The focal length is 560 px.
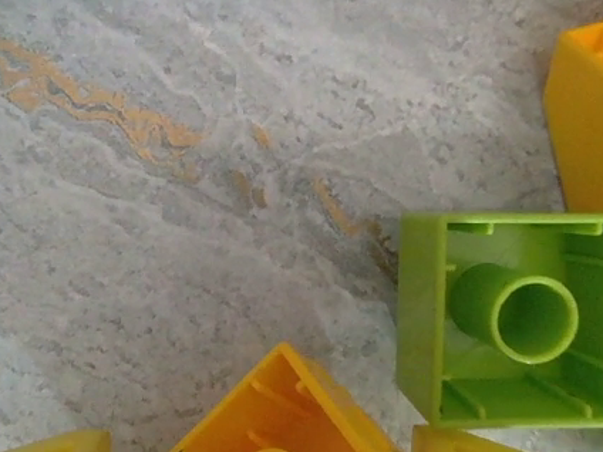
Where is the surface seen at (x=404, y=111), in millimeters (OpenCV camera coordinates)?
(18, -21, 103)

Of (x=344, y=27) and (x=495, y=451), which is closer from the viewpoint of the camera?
(x=495, y=451)

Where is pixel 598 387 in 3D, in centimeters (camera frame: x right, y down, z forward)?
(4.7, 2.6, 9.1)

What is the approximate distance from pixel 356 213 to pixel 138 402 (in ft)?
0.174

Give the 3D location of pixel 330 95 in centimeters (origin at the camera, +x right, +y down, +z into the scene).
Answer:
(0.5, -2.3, 10.2)

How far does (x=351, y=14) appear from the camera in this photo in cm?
10.2

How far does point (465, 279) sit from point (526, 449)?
0.130 feet

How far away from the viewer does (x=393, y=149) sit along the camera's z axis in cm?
10.3

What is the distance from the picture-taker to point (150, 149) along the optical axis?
9.8 centimetres

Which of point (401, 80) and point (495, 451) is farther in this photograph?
point (401, 80)

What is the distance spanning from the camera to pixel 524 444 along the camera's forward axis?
10.9 centimetres

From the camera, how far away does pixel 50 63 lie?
0.314 ft

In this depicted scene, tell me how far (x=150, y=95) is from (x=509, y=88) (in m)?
0.065

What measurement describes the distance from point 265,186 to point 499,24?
5.1 centimetres

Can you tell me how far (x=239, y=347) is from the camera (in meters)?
0.102

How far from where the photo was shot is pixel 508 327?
3.69 inches

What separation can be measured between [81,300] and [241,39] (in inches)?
2.16

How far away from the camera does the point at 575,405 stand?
8.8 centimetres

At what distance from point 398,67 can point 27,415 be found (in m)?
0.093

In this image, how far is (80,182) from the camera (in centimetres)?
9.7
